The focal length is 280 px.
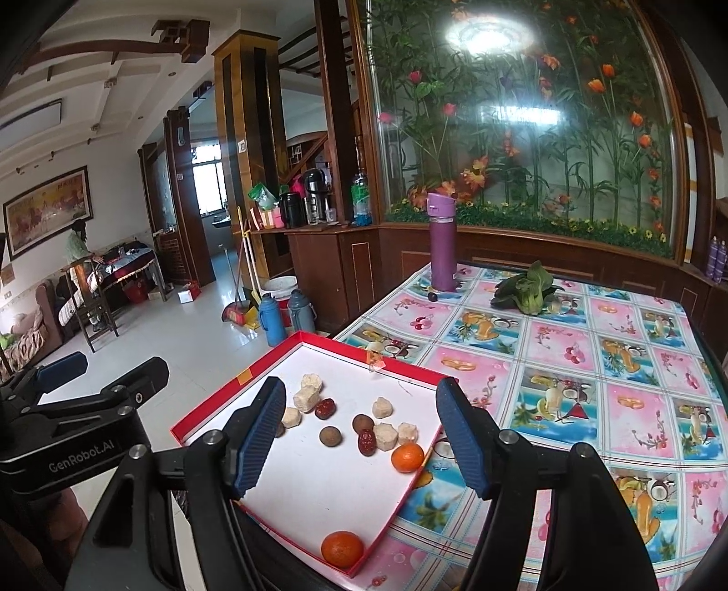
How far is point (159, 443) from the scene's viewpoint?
105.8 cm

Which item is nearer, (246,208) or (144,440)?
(144,440)

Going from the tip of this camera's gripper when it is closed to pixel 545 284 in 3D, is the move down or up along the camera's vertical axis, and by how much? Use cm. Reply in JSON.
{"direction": "up", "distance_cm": 8.2}

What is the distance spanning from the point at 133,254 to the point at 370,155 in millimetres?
3208

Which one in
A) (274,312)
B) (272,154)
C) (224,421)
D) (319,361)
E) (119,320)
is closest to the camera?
(224,421)

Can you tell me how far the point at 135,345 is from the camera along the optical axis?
6.588 feet

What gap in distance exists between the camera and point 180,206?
2824 mm

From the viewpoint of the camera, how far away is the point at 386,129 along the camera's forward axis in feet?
4.444

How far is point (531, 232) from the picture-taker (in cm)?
115.5

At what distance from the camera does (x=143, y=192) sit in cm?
337.4

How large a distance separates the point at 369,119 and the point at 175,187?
280.1 centimetres

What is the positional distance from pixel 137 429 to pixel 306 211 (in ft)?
6.155

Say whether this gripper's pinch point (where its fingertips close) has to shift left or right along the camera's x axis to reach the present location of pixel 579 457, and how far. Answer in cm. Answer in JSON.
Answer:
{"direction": "right", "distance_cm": 6.6}

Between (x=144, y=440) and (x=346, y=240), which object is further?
(x=346, y=240)

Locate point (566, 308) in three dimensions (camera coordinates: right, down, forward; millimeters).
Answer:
(443, 2, 485)

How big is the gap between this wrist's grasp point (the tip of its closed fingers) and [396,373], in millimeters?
254

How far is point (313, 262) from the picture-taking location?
174.5cm

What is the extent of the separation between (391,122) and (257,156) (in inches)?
43.07

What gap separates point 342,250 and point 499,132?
1.093 meters

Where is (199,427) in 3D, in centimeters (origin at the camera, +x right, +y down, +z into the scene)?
(-20.6, 15.3, 29.3)

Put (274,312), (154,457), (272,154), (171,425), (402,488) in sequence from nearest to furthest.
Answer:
(154,457), (402,488), (171,425), (274,312), (272,154)

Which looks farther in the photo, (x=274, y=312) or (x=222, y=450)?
(x=274, y=312)

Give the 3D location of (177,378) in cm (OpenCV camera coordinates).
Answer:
(-124.9, 48.2, 157.6)

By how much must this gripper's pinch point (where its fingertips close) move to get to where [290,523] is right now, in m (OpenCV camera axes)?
(-0.065, 0.162, 0.067)

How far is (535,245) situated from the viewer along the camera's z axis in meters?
1.130

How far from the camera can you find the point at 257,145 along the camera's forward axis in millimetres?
1785

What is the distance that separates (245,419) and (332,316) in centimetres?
178.3
